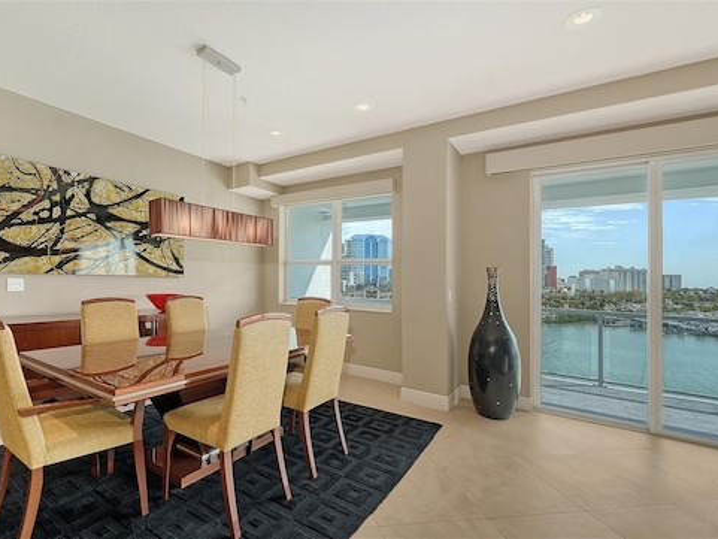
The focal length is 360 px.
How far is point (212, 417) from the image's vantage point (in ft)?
5.93

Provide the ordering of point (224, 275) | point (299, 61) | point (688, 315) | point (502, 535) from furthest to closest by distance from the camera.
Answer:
point (224, 275), point (688, 315), point (299, 61), point (502, 535)

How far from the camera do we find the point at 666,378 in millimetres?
3251

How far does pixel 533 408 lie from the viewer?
3631 millimetres

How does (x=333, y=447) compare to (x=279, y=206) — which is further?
(x=279, y=206)

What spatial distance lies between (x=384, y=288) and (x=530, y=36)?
9.55ft

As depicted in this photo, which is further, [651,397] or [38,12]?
[651,397]

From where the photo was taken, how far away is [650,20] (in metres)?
2.29

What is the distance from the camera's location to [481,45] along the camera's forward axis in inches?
96.3

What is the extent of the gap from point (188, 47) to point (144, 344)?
2.04 metres

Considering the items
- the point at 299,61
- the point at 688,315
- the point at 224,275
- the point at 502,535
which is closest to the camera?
the point at 502,535

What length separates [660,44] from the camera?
2.53 meters

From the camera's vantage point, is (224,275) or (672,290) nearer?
(672,290)

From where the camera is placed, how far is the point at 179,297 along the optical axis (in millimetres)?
3063

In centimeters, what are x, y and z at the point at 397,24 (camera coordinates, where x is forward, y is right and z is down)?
(220, 21, -147)

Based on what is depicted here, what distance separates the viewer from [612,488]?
235cm

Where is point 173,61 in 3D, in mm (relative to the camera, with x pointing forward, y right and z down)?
(2410, -1325, -1471)

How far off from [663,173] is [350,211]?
3.05m

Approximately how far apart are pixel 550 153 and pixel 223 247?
383 cm

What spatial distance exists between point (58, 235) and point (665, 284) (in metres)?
5.25

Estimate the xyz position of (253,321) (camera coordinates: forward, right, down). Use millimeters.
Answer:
(1697, -526, 255)

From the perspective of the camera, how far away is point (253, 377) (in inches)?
68.2

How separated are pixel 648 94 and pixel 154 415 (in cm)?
467
